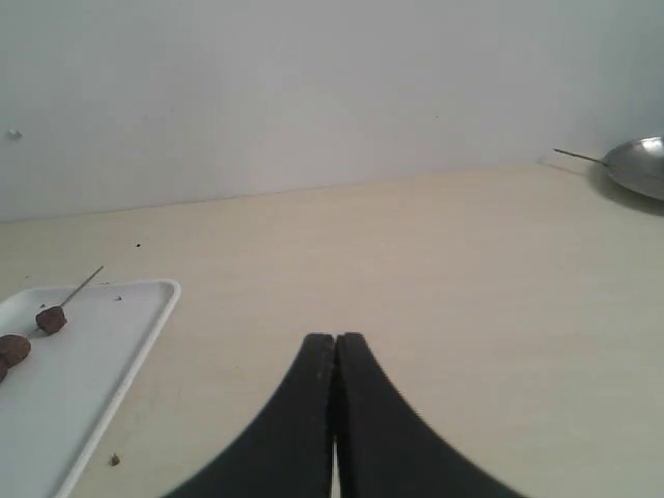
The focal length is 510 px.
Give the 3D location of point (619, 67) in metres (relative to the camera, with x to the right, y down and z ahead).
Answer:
(0.335, -0.186, 0.598)

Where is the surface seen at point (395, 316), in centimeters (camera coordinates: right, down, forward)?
(5.5, 7.5, 43.2)

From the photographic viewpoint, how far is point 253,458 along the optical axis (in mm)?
70

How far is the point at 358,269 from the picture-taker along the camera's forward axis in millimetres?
506

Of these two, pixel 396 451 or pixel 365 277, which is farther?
pixel 365 277

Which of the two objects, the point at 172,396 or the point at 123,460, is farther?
the point at 172,396

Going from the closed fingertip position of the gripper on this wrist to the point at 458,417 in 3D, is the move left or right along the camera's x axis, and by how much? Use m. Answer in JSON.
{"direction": "right", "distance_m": 0.081}

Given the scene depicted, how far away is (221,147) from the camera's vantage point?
0.669m

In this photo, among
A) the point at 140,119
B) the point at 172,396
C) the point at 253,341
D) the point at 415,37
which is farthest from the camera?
the point at 140,119

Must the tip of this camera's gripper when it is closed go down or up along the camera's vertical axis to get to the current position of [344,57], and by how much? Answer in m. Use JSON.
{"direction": "up", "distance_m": 0.234}

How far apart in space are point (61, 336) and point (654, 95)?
2.267 ft

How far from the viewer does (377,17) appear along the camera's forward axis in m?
0.575

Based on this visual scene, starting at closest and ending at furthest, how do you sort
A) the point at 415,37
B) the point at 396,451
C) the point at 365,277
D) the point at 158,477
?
the point at 396,451
the point at 158,477
the point at 365,277
the point at 415,37

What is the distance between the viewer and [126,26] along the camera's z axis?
0.590m

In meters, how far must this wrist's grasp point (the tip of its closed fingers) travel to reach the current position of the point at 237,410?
0.272

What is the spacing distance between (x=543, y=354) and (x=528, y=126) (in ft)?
1.174

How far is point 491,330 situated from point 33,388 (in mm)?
361

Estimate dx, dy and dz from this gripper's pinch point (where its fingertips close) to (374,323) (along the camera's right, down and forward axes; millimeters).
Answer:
(35, 46, 309)

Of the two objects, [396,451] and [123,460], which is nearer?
[396,451]

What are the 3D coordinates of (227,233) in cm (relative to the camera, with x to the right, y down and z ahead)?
(-12.2, 0.7, 60.9)

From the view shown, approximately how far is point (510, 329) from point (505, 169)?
1.048 feet

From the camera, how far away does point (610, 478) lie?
0.930 feet

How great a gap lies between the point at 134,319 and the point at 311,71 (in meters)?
0.342

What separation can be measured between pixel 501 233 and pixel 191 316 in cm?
31.8

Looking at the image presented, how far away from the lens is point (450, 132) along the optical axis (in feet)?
2.120

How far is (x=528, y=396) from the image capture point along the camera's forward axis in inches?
13.36

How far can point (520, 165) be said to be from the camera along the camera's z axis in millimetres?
671
